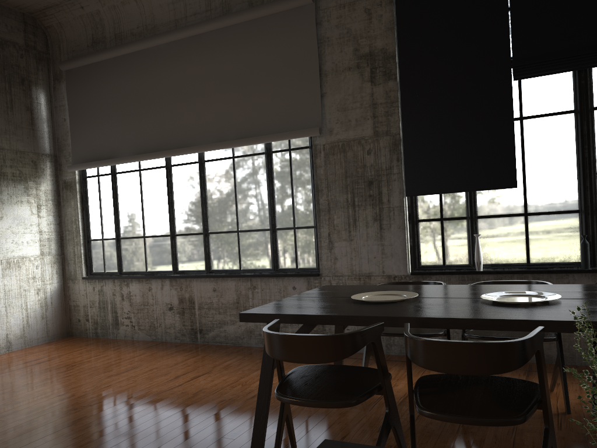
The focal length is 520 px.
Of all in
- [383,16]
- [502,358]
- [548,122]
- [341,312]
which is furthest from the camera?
[383,16]

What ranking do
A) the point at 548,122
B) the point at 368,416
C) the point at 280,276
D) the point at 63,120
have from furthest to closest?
1. the point at 63,120
2. the point at 280,276
3. the point at 548,122
4. the point at 368,416

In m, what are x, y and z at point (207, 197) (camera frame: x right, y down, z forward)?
(-1.32, -0.62, 7.46)

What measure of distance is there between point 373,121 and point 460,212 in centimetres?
149

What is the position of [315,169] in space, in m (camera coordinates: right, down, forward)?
(0.22, -0.91, 6.57)

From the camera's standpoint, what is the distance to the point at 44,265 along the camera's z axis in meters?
8.32

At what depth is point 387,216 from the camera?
6.19 metres

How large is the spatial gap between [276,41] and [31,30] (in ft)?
14.4

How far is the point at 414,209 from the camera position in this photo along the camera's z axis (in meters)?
6.11

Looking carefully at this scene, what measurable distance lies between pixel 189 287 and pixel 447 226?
148 inches

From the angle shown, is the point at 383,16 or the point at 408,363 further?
the point at 383,16

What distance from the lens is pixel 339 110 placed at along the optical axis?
6.39 meters

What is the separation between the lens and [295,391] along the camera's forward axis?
10.7 feet

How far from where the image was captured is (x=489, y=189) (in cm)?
568

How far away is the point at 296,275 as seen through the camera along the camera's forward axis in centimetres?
671

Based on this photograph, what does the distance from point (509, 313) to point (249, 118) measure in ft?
15.5

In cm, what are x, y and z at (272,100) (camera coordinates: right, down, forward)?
(-34, -184, 675)

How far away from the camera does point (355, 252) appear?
6.39 metres

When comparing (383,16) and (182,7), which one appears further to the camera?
(182,7)

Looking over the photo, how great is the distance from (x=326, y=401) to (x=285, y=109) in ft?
14.8

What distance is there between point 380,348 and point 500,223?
3.21 meters

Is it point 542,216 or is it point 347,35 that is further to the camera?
point 347,35

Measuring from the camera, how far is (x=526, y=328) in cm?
296
